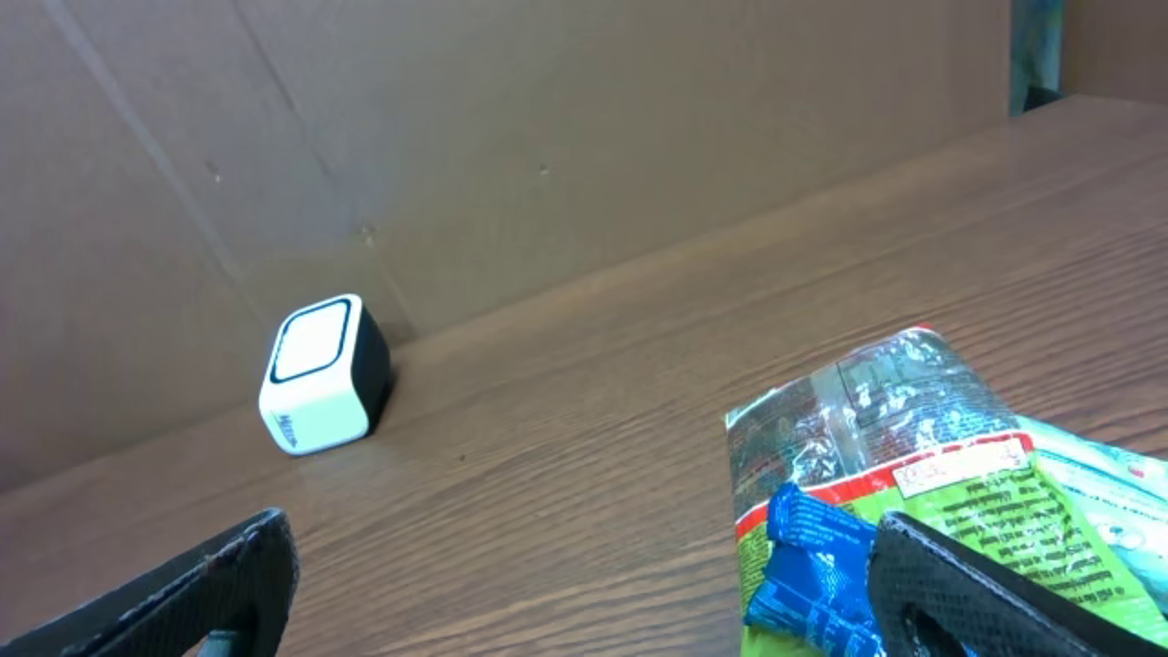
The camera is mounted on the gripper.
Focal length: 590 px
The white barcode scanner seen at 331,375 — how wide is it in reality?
About 11.5 cm across.
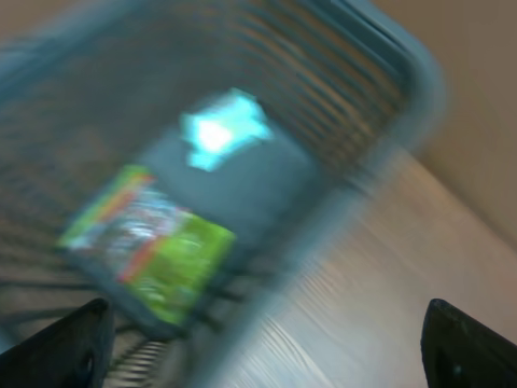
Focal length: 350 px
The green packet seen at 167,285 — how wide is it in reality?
About 8.4 cm across.
